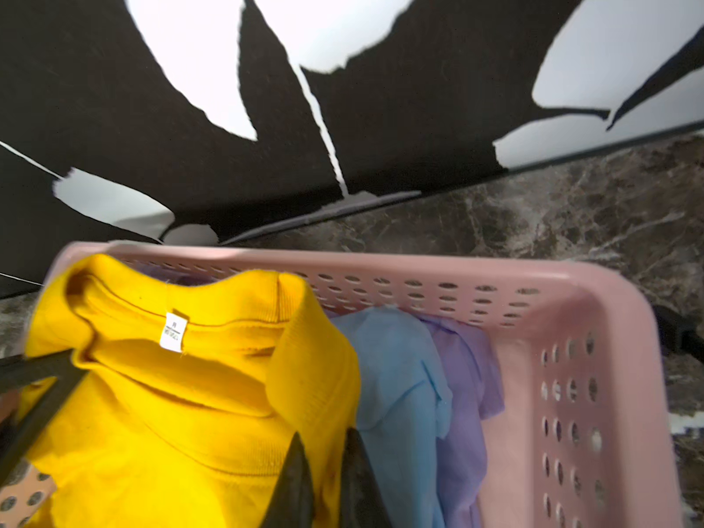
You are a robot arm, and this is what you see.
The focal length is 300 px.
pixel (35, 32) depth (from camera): 12 cm
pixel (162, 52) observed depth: 14 cm
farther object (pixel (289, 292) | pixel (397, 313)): Pixel (397, 313)
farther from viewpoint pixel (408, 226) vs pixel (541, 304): Pixel (408, 226)
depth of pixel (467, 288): 13 cm
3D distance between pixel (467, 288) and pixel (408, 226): 10 cm
